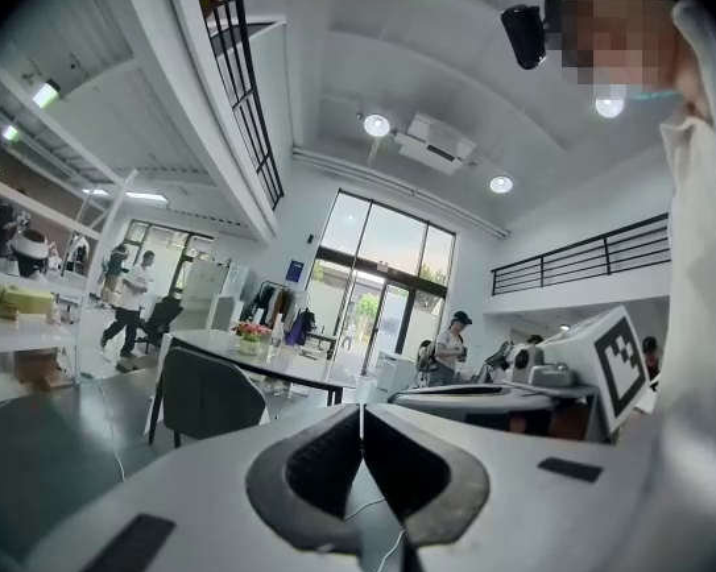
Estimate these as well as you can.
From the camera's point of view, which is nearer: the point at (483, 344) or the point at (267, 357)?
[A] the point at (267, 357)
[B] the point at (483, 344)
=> A
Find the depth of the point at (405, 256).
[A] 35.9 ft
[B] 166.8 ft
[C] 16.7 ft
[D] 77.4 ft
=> C
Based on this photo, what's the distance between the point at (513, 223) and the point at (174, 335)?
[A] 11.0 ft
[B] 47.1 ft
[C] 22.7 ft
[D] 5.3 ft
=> C
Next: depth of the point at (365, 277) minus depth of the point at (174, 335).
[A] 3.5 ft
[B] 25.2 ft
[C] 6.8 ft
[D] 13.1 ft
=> D
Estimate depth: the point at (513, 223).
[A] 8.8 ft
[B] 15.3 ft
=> B
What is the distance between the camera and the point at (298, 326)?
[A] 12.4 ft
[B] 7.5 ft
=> A
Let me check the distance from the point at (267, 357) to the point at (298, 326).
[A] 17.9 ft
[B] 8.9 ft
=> B
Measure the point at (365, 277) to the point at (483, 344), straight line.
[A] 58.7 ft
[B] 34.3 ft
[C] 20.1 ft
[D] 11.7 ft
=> D
